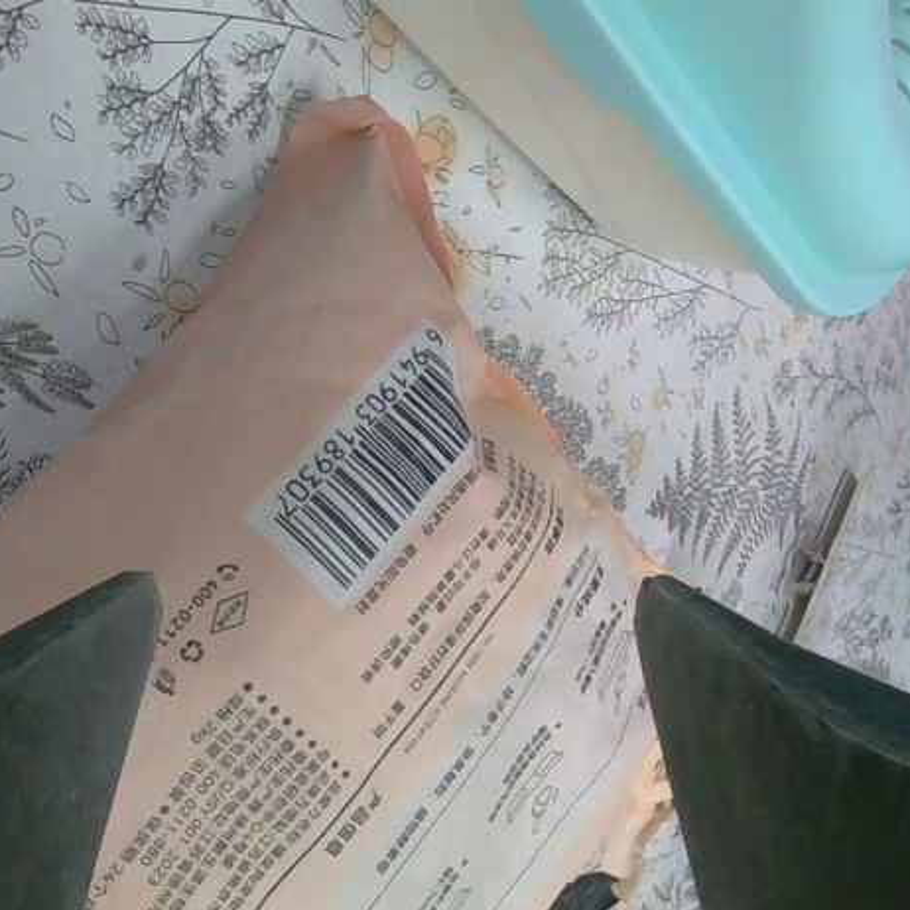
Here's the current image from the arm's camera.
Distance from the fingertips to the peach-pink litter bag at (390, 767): 74 millimeters.
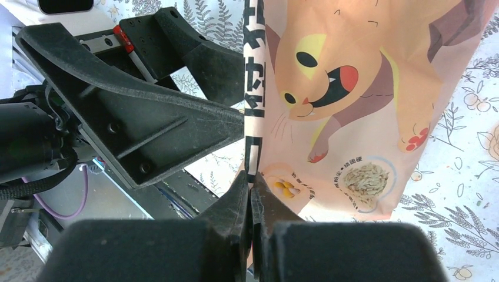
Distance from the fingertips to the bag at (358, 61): 159 millimeters.
